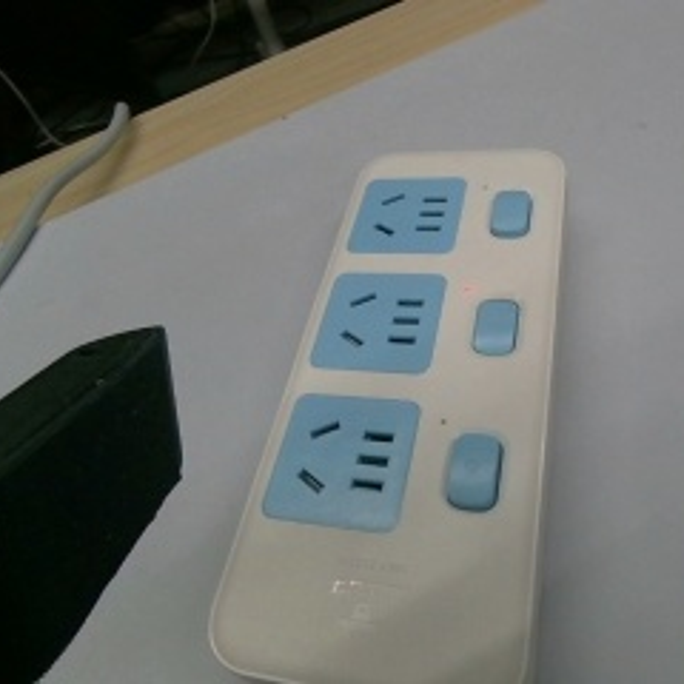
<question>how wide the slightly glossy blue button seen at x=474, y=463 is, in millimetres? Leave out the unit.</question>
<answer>12</answer>
